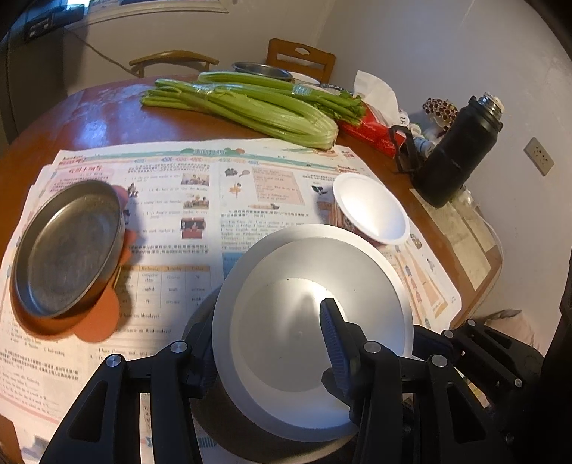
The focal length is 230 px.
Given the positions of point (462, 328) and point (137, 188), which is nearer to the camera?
point (462, 328)

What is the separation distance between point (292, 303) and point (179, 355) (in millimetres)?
82

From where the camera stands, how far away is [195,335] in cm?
8.0

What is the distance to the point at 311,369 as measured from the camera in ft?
0.40

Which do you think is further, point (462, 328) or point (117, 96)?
point (117, 96)

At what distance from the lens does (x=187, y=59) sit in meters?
0.89

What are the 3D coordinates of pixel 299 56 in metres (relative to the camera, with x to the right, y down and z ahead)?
(0.081, -0.980, 1.005)

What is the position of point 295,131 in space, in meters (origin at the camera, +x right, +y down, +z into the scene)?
(0.016, -0.172, 0.370)

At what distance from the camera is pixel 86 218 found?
0.16m

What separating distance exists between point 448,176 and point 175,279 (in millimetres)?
510

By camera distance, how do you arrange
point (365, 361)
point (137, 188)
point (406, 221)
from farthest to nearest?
point (406, 221), point (137, 188), point (365, 361)

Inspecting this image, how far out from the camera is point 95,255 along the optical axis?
142 mm

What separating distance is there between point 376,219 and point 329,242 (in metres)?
0.20

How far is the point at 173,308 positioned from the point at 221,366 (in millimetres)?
115

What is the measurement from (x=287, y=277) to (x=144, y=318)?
0.12 metres

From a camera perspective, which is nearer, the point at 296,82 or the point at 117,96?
the point at 117,96

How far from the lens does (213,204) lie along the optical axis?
0.813 feet

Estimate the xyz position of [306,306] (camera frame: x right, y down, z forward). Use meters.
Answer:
(0.013, 0.047, 0.140)

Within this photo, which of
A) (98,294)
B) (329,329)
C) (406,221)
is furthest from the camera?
(406,221)

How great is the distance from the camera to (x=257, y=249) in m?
0.10

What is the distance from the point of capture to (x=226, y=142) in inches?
13.04

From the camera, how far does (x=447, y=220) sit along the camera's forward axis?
0.43 m

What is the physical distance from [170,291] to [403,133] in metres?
0.56
